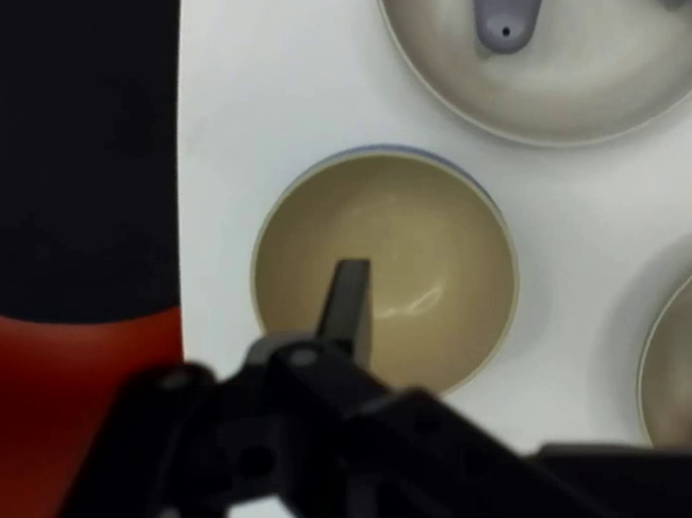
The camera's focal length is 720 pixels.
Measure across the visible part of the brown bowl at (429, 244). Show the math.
Physical size ≈ 14.7 cm
Edges: (269, 213), (515, 310)
Size in the image = √((515 − 269)² + (310 − 213)²) = 264 px
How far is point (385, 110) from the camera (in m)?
0.472
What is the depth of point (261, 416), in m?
0.111
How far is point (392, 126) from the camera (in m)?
0.475
